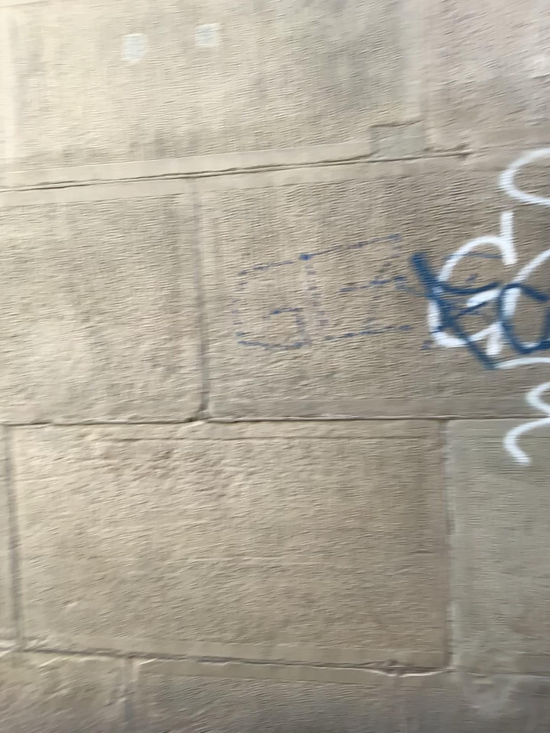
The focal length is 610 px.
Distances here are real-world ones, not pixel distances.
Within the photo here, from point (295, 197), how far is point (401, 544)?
4.21 ft

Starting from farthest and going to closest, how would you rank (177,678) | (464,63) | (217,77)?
1. (177,678)
2. (217,77)
3. (464,63)

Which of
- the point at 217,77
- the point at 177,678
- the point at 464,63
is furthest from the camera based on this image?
the point at 177,678

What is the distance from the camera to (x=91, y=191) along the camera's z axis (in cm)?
229

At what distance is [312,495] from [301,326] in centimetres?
61

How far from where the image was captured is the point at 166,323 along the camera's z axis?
89.4 inches

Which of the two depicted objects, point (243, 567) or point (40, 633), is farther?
point (40, 633)

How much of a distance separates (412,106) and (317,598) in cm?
177

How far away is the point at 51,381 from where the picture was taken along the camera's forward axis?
2355 millimetres

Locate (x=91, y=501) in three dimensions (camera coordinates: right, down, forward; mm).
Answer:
(-711, 527, 2359)

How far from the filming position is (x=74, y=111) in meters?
2.28

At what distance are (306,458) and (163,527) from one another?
2.01ft

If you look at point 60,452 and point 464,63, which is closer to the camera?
point 464,63

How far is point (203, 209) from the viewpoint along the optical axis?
2.22m

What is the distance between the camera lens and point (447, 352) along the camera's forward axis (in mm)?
2107

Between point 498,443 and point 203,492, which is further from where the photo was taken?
point 203,492

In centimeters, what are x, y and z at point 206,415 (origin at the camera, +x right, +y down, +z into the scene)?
(-26, 19, 227)

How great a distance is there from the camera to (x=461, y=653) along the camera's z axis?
2.15 m

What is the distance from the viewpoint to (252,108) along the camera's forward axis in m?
2.17

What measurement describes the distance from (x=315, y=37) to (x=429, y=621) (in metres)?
2.09

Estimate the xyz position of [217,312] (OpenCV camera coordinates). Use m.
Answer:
(-0.21, -0.19, 2.24)

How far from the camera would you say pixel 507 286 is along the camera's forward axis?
206 cm

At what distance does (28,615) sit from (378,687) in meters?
1.38
